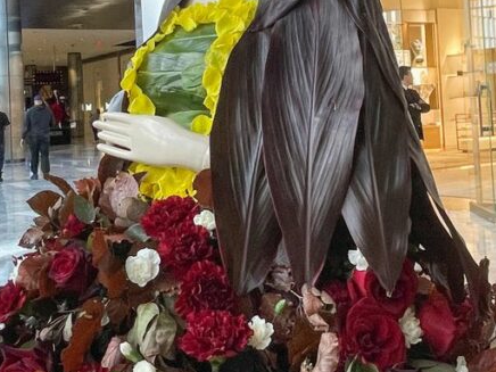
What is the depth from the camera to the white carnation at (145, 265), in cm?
110.1
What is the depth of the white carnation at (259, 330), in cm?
101.7
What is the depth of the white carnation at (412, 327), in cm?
101.5
